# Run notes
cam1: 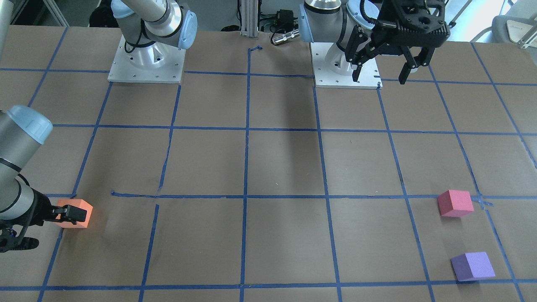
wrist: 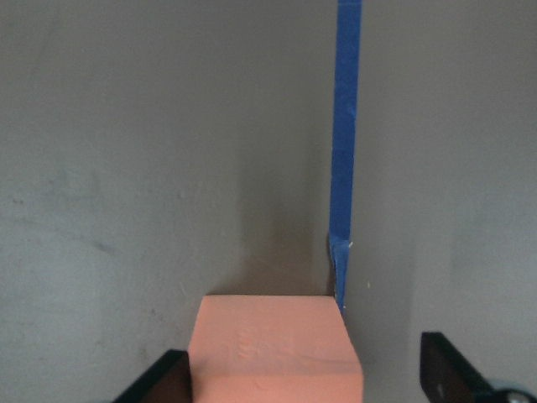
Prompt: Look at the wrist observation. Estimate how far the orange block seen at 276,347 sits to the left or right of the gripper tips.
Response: 0.9 cm to the left

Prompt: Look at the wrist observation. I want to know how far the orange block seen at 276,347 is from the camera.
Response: 13.8 cm

